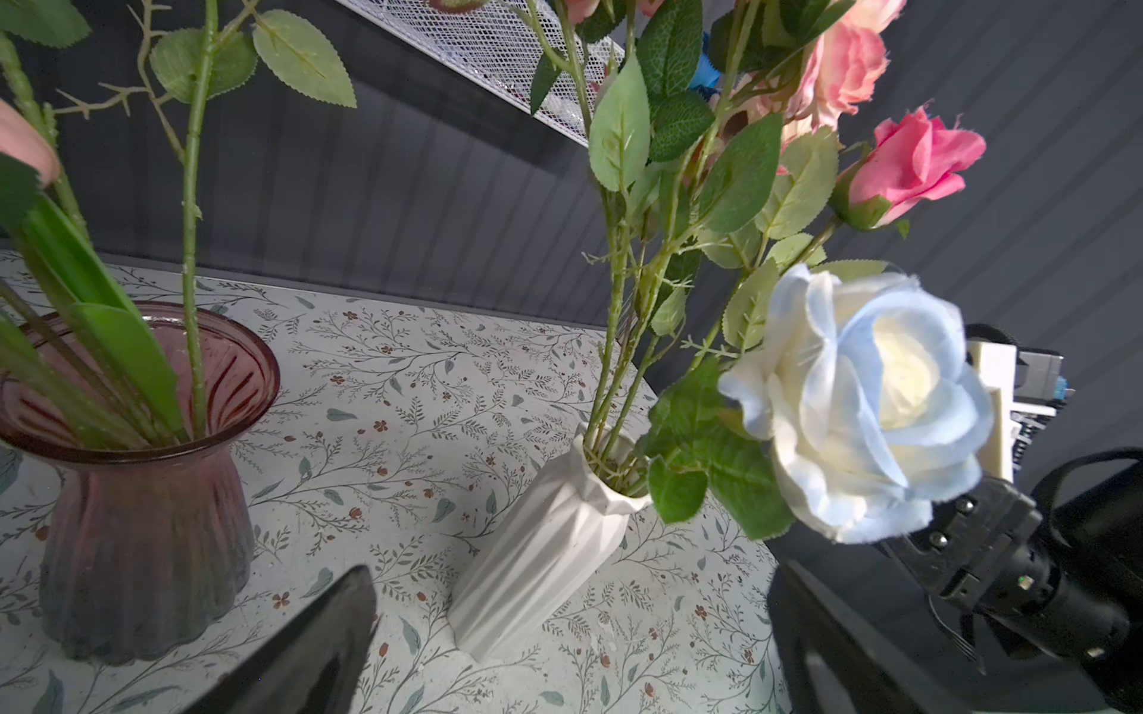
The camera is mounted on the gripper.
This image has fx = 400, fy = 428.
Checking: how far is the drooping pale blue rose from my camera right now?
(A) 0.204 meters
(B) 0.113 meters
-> B
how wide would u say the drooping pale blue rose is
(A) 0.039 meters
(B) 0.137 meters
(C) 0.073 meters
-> C
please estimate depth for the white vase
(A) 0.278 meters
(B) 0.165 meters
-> A
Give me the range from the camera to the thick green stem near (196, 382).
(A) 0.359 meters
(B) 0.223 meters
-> B
